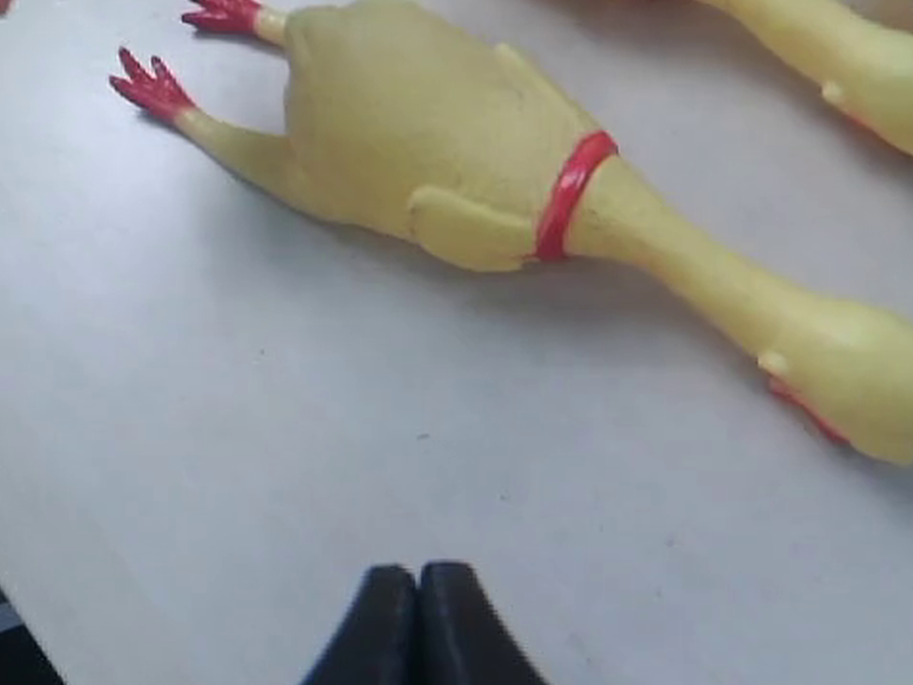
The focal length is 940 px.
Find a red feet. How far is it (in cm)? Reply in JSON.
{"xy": [155, 90], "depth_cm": 43.1}
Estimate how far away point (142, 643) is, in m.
0.361
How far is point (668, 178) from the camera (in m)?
0.380
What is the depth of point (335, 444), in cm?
37.0
